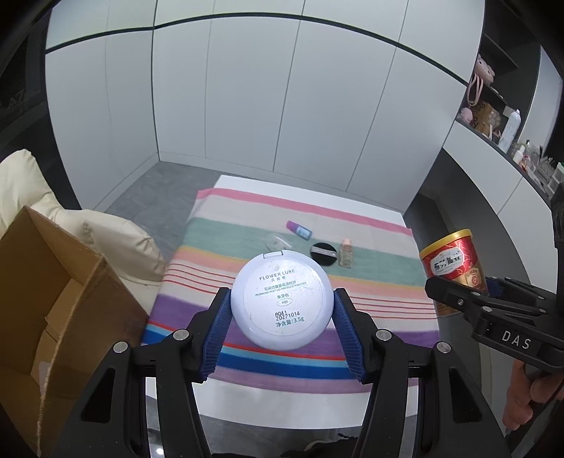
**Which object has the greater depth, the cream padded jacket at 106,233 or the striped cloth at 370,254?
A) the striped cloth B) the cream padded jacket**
A

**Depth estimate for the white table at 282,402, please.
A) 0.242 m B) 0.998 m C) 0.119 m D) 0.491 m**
A

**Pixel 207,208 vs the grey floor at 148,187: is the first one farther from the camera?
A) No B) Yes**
A

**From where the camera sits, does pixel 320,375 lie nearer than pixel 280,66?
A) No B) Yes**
B

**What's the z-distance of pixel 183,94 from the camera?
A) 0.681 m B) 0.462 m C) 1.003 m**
C

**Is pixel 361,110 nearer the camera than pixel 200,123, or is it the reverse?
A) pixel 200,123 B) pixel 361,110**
B

